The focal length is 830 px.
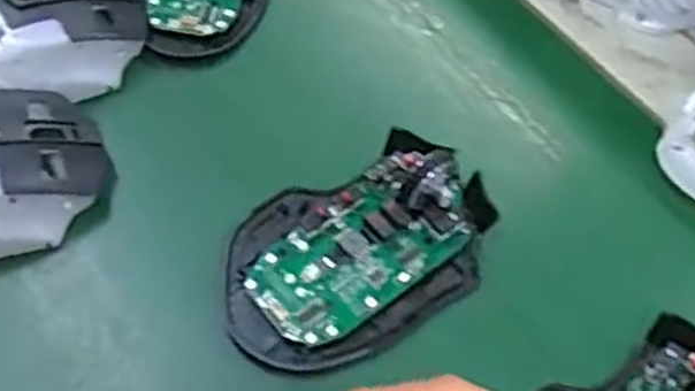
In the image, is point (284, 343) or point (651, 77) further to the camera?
point (651, 77)

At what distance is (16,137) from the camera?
0.316m

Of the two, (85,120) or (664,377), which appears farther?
(85,120)

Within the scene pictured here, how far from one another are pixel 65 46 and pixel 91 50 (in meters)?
0.013

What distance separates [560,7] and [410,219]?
0.520 ft

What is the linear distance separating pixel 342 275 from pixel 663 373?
11.8 centimetres

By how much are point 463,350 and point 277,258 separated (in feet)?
0.252

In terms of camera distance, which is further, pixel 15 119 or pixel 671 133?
pixel 671 133

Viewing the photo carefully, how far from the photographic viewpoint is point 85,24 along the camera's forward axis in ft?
1.157

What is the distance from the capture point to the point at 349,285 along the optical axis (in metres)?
0.320

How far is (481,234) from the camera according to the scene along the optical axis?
1.124 feet

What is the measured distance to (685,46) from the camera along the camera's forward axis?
16.35 inches

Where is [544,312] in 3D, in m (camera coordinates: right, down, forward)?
(0.075, 0.044, 0.329)

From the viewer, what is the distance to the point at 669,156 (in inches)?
14.52

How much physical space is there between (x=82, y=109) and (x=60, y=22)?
0.039 m

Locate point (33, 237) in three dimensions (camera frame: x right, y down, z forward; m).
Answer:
(-0.122, 0.016, 0.316)

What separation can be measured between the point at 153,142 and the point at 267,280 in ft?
0.279

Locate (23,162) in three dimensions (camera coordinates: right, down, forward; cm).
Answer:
(-12.5, -1.3, 31.3)

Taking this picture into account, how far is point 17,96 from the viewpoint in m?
0.329

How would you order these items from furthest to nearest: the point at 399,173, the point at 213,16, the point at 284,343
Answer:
the point at 213,16 > the point at 399,173 > the point at 284,343

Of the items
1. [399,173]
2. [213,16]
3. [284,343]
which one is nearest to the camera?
[284,343]

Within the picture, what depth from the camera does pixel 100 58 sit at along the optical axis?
35.5cm

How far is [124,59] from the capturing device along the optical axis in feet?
1.199
